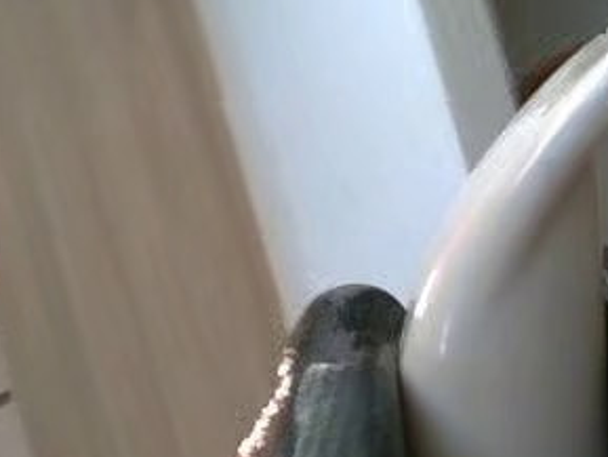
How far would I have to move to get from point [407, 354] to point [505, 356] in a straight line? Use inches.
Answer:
~0.4 inches
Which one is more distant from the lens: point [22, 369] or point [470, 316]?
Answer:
Point [22, 369]
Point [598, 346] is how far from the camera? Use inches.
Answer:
~2.7 inches
